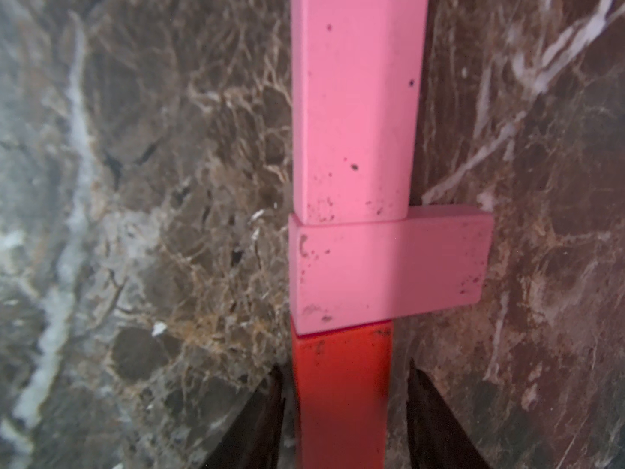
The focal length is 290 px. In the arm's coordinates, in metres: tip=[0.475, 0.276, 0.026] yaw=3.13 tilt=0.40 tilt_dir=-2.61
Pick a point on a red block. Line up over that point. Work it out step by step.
Red block: at (341, 391)
Going straight down, the gripper lands at: (344, 383)
Error right in the image ≈ -0.002 m
Error up in the image ≈ 0.003 m
Image right, in the arm's axes = (cos(yaw), sin(yaw)) = (cos(3.13), sin(3.13)) = (-1.000, 0.012)
Image up, in the arm's axes = (-sin(yaw), cos(yaw)) = (-0.012, -1.000)
Move = error right × image right + error up × image up = -0.002 × (-1.000, 0.012) + 0.003 × (-0.012, -1.000) = (0.002, -0.003) m
Target = tip + move = (0.475, 0.276) + (0.002, -0.003) = (0.477, 0.273) m
Distance to move = √(0.002² + (-0.003)²) = 0.004 m
Already lined up (within 0.02 m)? 0.004 < 0.02, so yes
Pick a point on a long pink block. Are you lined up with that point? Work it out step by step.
Long pink block: at (357, 87)
Going straight down, the gripper lands at: (344, 383)
Error right in the image ≈ 0.000 m
Error up in the image ≈ 0.083 m
Image right, in the arm's axes = (cos(yaw), sin(yaw)) = (cos(3.13), sin(3.13)) = (-1.000, 0.012)
Image up, in the arm's axes = (-sin(yaw), cos(yaw)) = (-0.012, -1.000)
Move = error right × image right + error up × image up = 0.000 × (-1.000, 0.012) + 0.083 × (-0.012, -1.000) = (-0.001, -0.083) m
Target = tip + move = (0.475, 0.276) + (-0.001, -0.083) = (0.474, 0.193) m
Distance to move = √((-0.001)² + (-0.083)²) = 0.083 m
Lined up (within 0.02 m)? 0.083 ≥ 0.02, so no
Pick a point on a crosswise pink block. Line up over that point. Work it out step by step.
Crosswise pink block: at (388, 266)
Going straight down, the gripper lands at: (344, 383)
Error right in the image ≈ 0.012 m
Error up in the image ≈ 0.039 m
Image right, in the arm's axes = (cos(yaw), sin(yaw)) = (cos(3.13), sin(3.13)) = (-1.000, 0.012)
Image up, in the arm's axes = (-sin(yaw), cos(yaw)) = (-0.012, -1.000)
Move = error right × image right + error up × image up = 0.012 × (-1.000, 0.012) + 0.039 × (-0.012, -1.000) = (-0.012, -0.039) m
Target = tip + move = (0.475, 0.276) + (-0.012, -0.039) = (0.463, 0.237) m
Distance to move = √((-0.012)² + (-0.039)²) = 0.041 m
Already lined up (within 0.02 m)? 0.041 ≥ 0.02, so no
